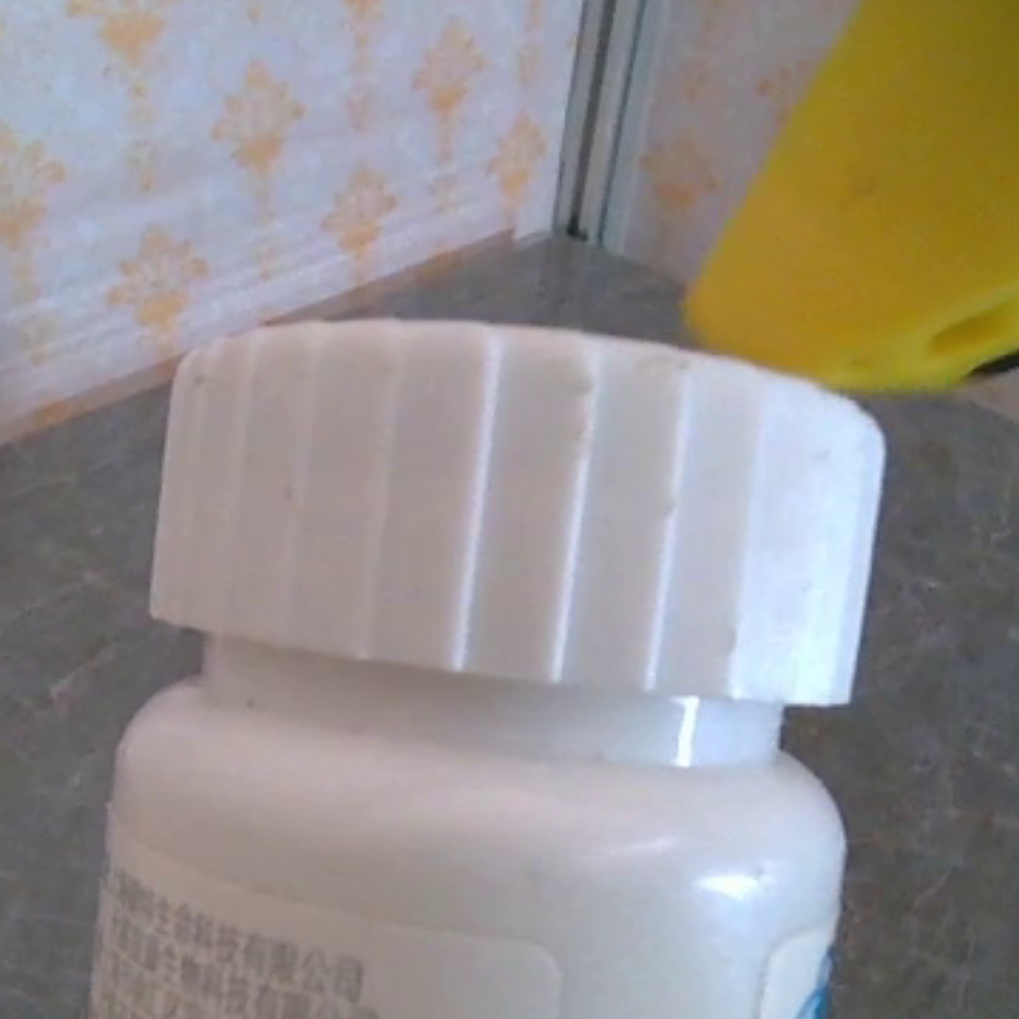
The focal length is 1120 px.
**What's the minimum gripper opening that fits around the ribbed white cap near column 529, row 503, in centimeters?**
2 cm wide.

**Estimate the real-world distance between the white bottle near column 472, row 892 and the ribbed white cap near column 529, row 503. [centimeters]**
Best guess: 2 cm.

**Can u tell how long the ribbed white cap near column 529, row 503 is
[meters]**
About 0.04 m.

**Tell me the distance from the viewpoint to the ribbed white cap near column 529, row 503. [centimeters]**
I'd say 6 cm.

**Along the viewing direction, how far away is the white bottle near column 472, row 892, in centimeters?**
That's 6 cm.

